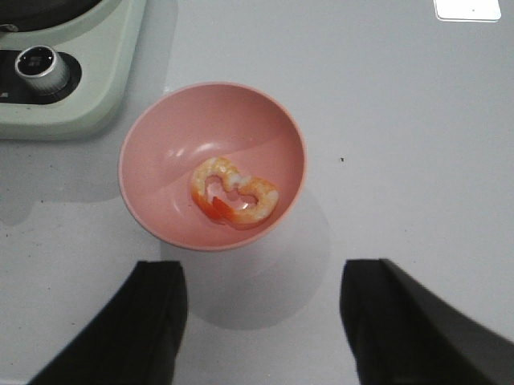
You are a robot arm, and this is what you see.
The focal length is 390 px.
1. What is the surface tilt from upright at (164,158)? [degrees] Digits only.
32
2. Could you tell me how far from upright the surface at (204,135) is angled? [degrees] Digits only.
36
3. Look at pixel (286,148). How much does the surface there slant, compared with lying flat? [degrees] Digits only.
64
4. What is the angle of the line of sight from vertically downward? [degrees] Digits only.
23
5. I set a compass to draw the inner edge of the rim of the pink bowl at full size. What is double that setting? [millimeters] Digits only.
126
